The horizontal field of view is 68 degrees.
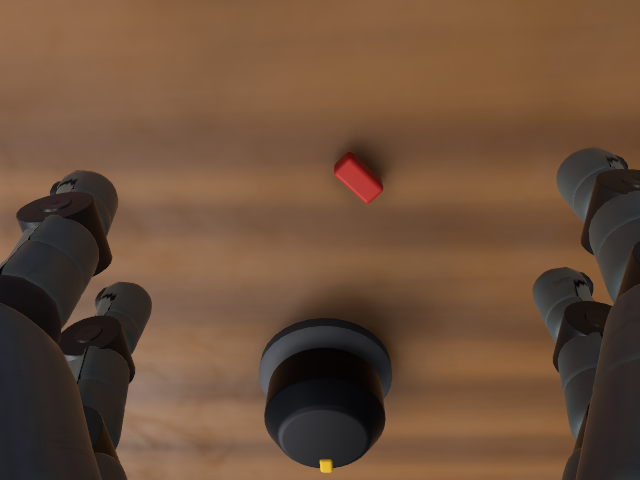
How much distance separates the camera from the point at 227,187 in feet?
0.648

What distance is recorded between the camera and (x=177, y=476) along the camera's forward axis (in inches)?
11.53

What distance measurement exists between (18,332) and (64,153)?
0.147 meters

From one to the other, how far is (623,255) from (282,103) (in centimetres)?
13.0

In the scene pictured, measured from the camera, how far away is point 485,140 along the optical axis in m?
0.186

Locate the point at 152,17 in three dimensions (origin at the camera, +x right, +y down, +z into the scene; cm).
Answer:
(-5.9, -7.8, 16.7)

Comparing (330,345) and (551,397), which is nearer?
(330,345)

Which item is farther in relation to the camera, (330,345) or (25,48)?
(330,345)

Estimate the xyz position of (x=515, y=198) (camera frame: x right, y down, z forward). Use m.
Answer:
(0.081, -0.017, 0.197)

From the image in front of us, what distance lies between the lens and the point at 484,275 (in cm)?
21.6

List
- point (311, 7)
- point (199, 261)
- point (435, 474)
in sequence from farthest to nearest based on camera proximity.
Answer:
point (435, 474) → point (199, 261) → point (311, 7)

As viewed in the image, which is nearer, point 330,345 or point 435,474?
point 330,345

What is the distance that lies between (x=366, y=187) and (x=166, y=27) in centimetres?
9.3

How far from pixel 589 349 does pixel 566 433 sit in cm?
19.3

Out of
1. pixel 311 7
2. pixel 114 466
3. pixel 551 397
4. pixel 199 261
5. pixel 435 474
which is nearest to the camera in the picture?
pixel 114 466

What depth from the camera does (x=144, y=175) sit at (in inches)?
7.71

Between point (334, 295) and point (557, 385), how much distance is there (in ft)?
0.429

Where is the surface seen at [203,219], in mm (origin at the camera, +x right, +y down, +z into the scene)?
(-50, -9, 205)

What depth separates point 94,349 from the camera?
11.8cm

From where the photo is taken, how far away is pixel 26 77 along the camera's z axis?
0.177 meters

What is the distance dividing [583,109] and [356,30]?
91 millimetres

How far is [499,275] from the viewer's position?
0.216 meters

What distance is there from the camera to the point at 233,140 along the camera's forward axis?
188 millimetres
